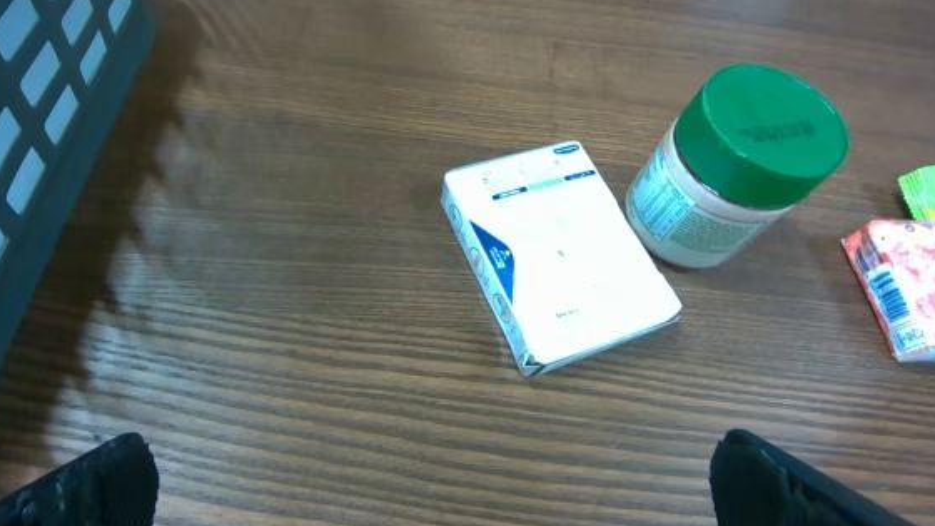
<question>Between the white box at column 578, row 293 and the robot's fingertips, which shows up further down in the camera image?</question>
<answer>In the camera image, the robot's fingertips appear further down.</answer>
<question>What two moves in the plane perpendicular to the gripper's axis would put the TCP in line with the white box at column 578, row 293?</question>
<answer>You'd move 6.7 centimetres to the right and 4.9 centimetres down.</answer>
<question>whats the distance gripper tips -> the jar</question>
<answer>Close to 20.9 centimetres.</answer>
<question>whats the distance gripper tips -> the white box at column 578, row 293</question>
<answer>Close to 17.3 centimetres.</answer>
